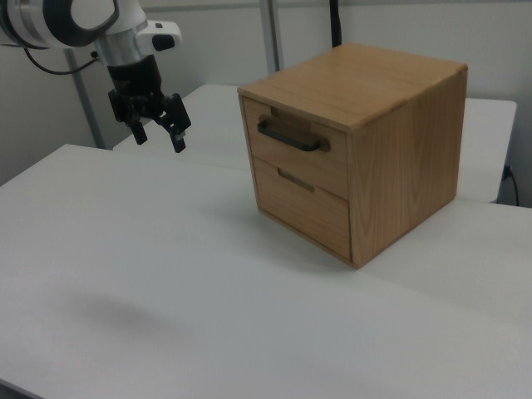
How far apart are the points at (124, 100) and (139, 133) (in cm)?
7.2
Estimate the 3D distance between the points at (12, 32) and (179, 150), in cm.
30.2
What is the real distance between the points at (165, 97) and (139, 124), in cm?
11.4
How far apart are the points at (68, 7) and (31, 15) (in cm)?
5.0
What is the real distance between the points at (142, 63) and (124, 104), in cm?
12.2
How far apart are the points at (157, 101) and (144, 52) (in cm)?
8.3
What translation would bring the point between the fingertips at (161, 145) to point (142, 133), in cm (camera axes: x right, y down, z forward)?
-3.7, -2.4, 1.5
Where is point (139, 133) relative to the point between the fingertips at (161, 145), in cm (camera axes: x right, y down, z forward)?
-4.2, -2.3, 0.8
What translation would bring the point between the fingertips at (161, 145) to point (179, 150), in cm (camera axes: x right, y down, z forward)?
3.7, 1.2, -3.0
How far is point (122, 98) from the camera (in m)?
0.86
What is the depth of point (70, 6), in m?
0.63
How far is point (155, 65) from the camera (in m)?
0.80
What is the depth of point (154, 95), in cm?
80.1
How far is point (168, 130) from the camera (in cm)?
83.1
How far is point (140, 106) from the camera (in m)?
0.82
